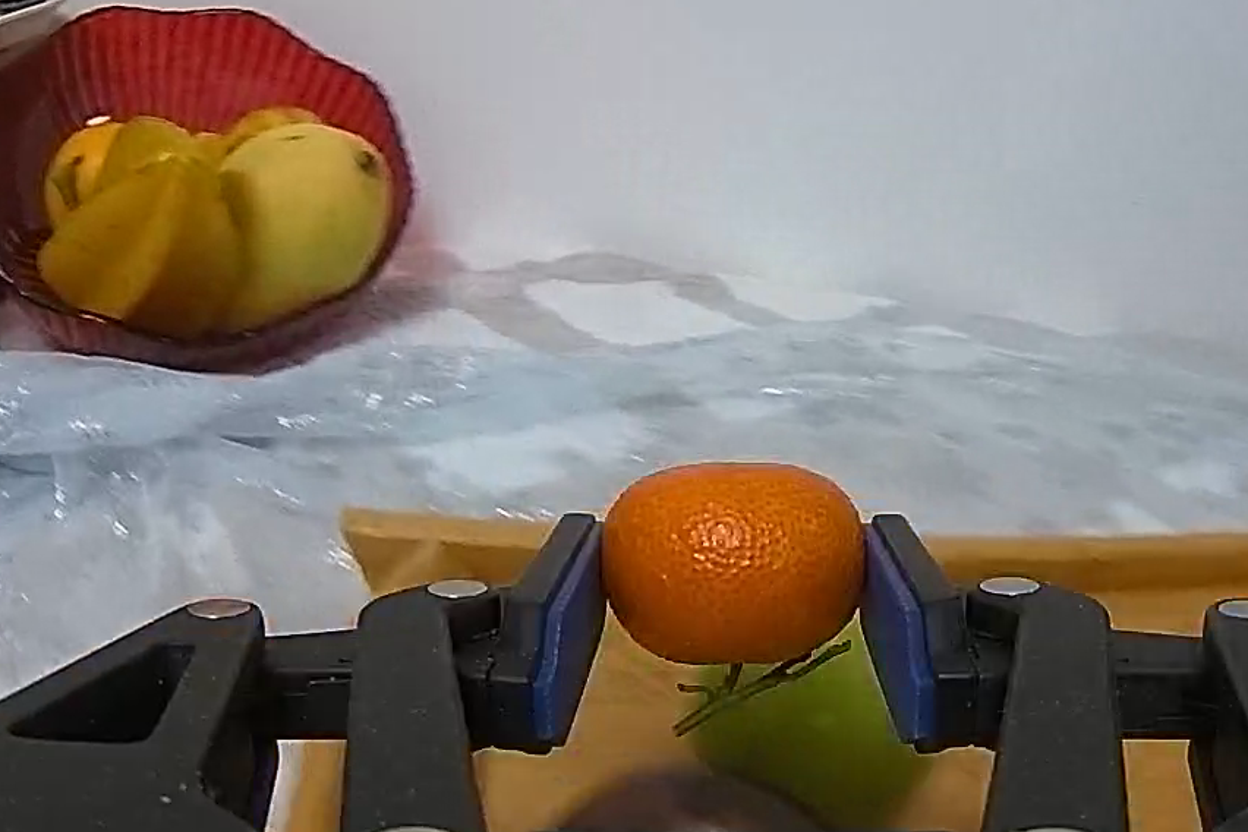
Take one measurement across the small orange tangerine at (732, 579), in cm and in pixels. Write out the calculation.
Actual span ≈ 2.6 cm
Edge pixels: (732, 463), (732, 665)
Apparent span = 665 - 463 = 202 px
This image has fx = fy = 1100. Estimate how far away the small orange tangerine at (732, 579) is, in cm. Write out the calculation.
Depth = focal length × actual span / apparent span = 1100 × 2.6 / 202 = 14.2 cm
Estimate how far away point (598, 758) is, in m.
0.24
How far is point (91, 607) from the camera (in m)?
0.26
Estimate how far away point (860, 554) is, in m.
0.14
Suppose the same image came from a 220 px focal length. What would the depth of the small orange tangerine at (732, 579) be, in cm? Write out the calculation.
Depth = focal length × actual span / apparent span = 220 × 2.6 / 202 = 2.8 cm
